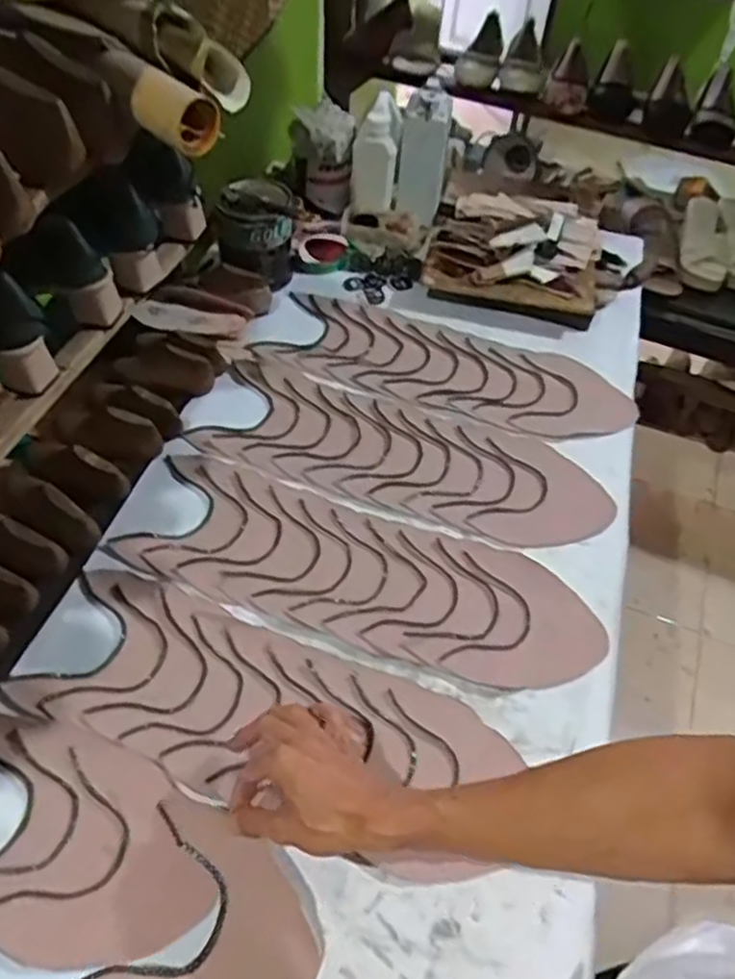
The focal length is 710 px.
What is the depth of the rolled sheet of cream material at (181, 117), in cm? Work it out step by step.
Endpoints: (132, 89), (218, 138)
True span ~ 9.2 cm
Span in the image = sqrt((218 - 132)**2 + (138 - 89)**2) = 99 px
Distance = focal length * true span / span in the image = 710 * 9.2 / 99 = 66.0 cm
